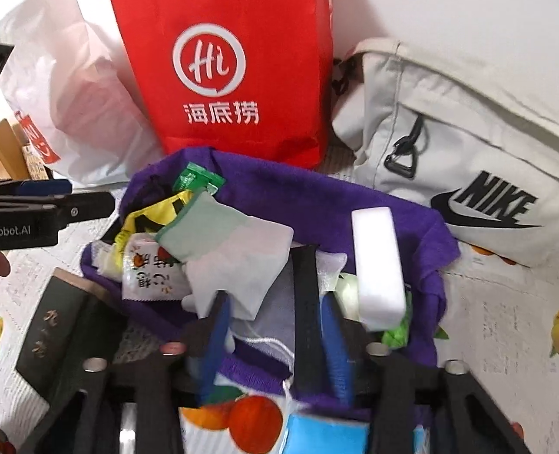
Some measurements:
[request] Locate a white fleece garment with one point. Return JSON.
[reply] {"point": null}
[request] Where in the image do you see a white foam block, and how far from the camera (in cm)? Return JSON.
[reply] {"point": [376, 265], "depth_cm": 16.1}
